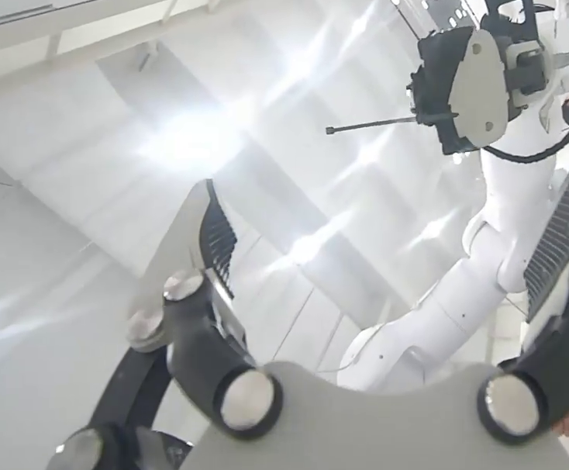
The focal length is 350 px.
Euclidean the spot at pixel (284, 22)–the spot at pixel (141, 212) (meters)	3.86
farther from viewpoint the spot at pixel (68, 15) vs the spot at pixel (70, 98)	spot at pixel (70, 98)
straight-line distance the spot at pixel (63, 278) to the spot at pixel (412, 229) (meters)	5.15
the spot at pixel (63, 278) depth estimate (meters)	5.15
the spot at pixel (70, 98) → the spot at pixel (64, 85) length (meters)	0.17
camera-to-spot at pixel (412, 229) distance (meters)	6.57
